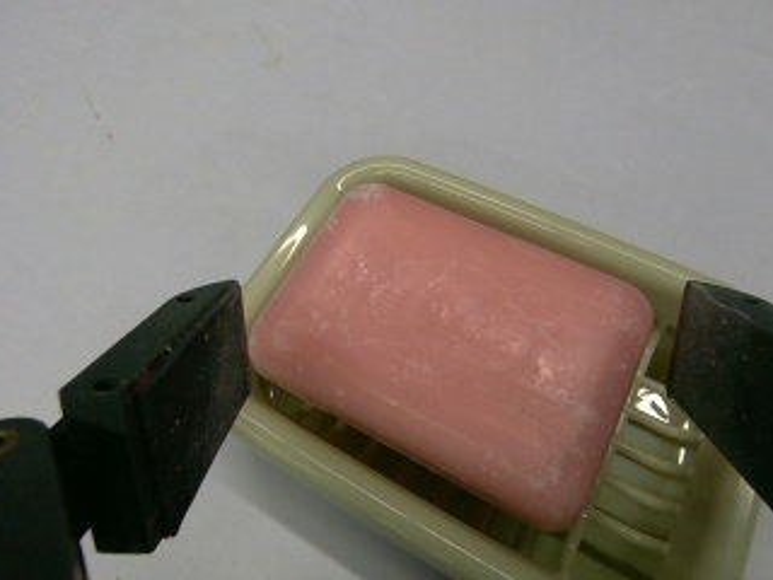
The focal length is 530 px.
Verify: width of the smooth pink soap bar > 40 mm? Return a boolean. true
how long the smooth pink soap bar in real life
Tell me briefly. It's 74 mm long.
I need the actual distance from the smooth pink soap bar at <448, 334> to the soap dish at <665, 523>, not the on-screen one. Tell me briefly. I get 62 mm.
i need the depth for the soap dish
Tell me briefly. Roughly 111 mm.
